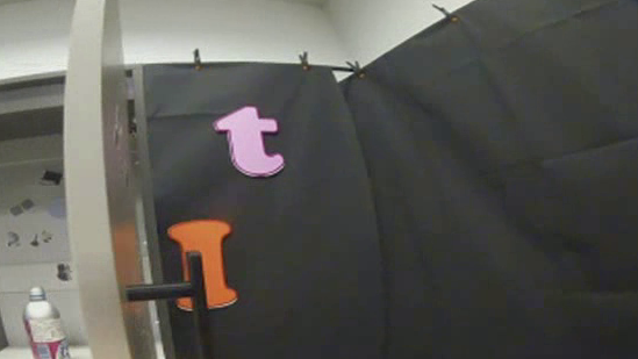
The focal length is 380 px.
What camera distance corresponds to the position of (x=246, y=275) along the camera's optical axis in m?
1.025

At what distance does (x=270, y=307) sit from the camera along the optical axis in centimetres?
102.5

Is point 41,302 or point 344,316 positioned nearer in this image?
point 41,302

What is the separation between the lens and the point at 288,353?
1007mm

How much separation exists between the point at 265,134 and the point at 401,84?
51.4 cm

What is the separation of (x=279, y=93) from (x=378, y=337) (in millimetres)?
981

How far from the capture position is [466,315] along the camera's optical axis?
3.144ft

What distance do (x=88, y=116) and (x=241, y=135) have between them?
103.3cm

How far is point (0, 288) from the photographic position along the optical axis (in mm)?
580

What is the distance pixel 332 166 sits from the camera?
1.224m

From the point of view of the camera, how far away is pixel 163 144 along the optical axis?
3.367 ft

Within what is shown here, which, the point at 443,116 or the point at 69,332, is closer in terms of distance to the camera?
the point at 69,332

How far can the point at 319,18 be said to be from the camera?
237.8cm

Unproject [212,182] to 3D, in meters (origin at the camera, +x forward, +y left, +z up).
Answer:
(1.055, 0.312, -0.010)

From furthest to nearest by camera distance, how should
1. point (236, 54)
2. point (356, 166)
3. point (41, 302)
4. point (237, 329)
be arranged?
point (236, 54) → point (356, 166) → point (237, 329) → point (41, 302)

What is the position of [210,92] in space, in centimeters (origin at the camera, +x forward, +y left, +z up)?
(114.8, 33.3, 33.1)

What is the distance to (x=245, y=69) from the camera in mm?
1241

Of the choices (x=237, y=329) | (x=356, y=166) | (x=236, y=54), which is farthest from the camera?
(x=236, y=54)

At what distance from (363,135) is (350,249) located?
46.2 centimetres

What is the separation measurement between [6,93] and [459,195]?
1.117m

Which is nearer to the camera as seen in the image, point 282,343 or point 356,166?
point 282,343

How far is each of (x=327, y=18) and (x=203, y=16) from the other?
88.5cm

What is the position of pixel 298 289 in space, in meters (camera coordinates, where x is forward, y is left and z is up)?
(1.070, 0.052, -0.373)
